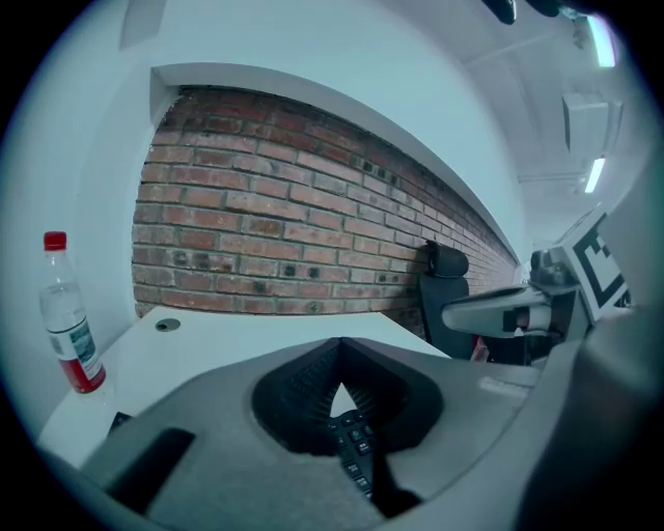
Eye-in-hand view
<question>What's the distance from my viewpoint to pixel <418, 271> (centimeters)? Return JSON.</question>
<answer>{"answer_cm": 71.5}</answer>
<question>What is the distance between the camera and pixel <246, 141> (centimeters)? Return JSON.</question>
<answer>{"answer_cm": 35.0}</answer>
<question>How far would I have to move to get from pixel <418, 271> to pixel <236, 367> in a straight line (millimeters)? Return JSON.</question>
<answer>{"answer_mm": 798}</answer>
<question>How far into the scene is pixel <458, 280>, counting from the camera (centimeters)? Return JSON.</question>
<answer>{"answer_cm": 69.0}</answer>
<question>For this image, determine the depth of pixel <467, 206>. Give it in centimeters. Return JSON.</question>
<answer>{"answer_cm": 88.1}</answer>
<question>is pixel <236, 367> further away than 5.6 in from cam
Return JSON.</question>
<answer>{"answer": false}</answer>
